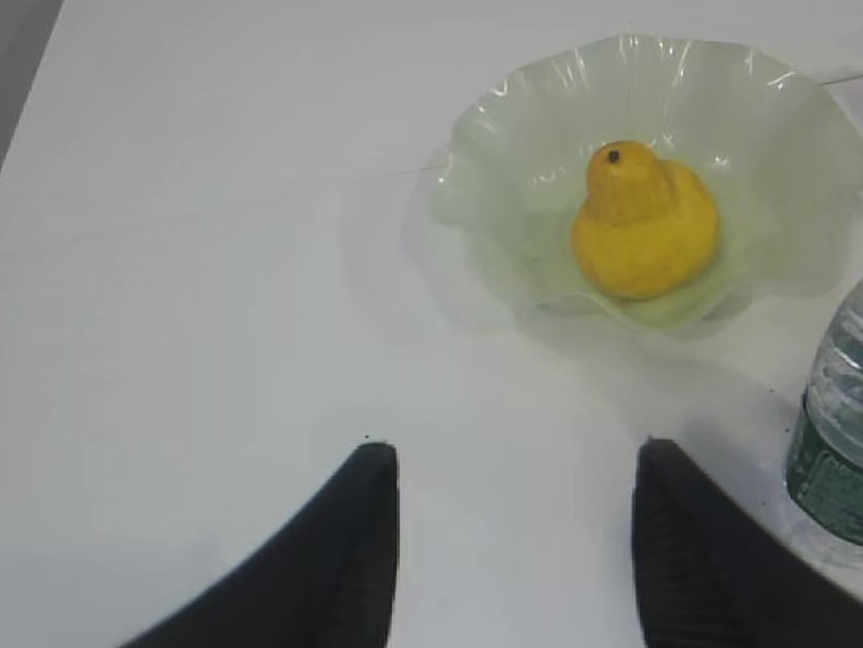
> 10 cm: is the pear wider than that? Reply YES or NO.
NO.
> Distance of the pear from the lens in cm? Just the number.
37.0
